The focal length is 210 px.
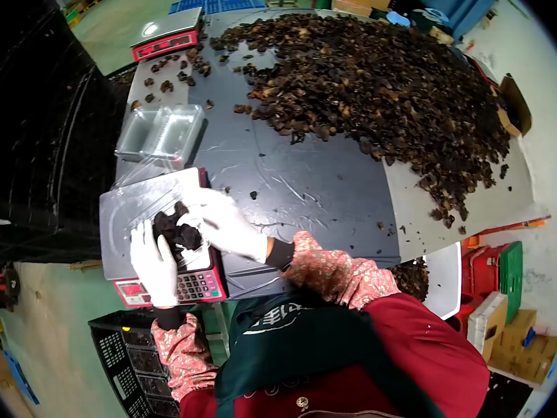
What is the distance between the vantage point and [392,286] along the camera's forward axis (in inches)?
12.03

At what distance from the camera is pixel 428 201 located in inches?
22.62

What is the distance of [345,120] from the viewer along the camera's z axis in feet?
1.85

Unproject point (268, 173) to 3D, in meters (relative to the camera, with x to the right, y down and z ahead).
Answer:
(-0.025, -0.093, 0.551)

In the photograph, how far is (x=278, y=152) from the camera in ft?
1.85

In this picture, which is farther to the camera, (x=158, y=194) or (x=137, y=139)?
(x=137, y=139)

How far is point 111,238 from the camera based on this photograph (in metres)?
0.38

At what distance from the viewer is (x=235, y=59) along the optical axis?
2.046 ft

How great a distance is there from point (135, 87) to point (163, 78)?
120 mm

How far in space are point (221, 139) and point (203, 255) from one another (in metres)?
0.33

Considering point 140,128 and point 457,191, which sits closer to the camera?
point 140,128

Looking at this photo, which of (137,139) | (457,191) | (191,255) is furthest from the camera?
(457,191)

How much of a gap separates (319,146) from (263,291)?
1.373 ft

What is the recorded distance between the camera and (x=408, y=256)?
0.54 m

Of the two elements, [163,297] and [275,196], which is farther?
[275,196]

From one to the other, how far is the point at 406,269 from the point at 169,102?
4.052 feet

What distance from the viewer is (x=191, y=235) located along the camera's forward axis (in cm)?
35.6

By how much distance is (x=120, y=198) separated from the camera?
16.13 inches

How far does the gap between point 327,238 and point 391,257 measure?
20.5 cm

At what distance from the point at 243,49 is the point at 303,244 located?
2.454 ft

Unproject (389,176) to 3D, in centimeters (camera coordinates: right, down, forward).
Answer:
(33.8, -10.2, 57.9)

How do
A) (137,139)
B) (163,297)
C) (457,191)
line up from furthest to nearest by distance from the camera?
(457,191) > (137,139) > (163,297)

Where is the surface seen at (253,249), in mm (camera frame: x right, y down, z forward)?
(-41, 66, 339)
